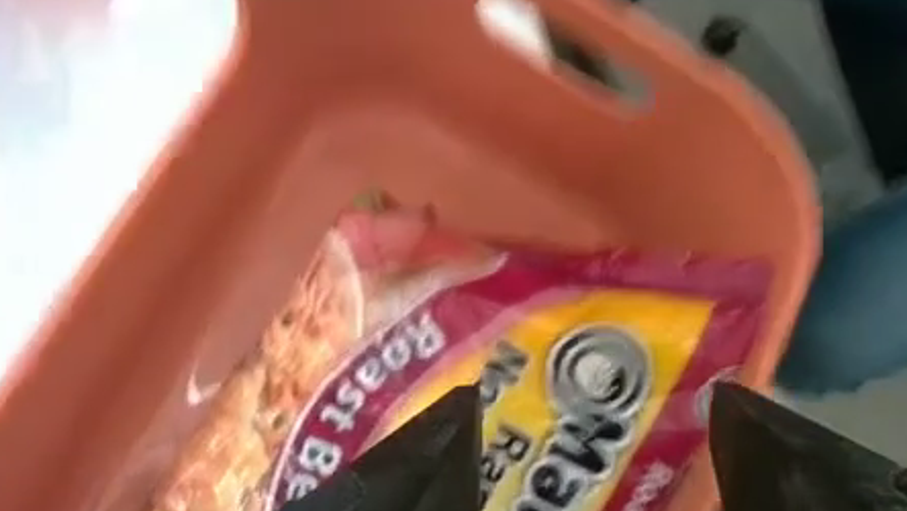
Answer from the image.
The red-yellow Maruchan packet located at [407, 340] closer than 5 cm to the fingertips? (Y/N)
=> N
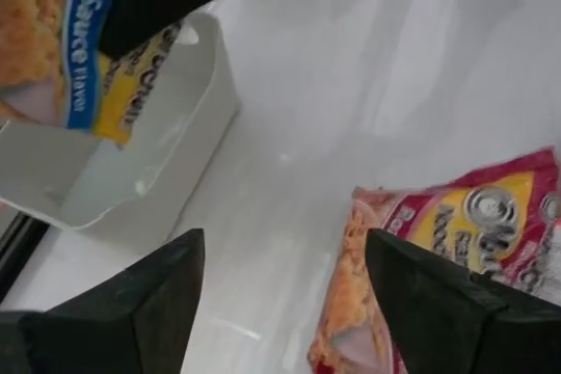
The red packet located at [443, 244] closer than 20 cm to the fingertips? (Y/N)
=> Y
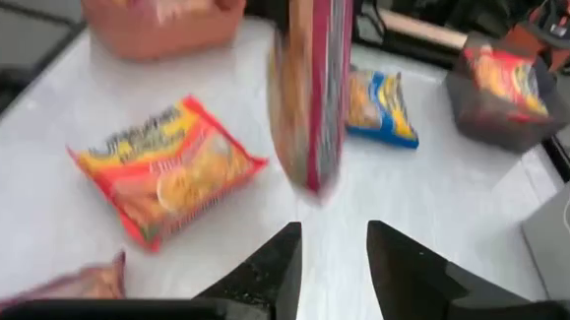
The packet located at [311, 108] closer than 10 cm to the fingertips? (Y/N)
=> Y
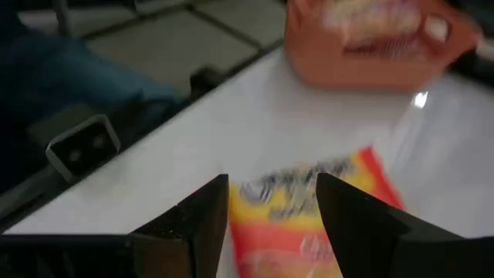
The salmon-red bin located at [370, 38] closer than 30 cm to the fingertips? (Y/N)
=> Y
